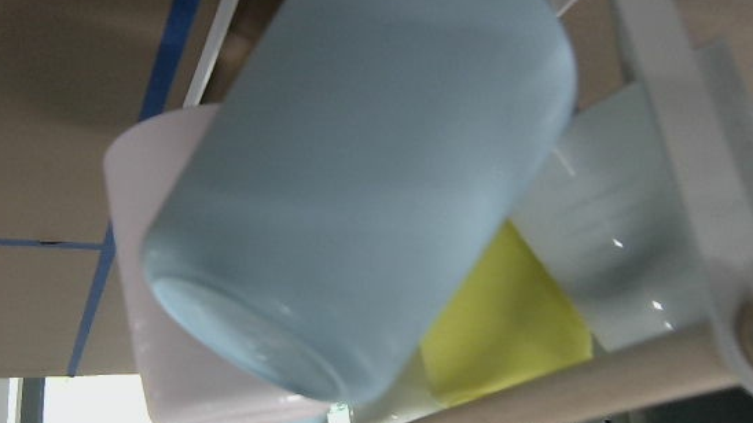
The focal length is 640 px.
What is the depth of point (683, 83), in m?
0.14
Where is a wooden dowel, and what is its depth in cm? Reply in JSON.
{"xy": [676, 366], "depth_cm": 12.3}
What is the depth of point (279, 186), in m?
0.11
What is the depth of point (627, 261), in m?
0.16
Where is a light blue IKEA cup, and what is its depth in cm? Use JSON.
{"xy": [401, 98], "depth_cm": 11.8}
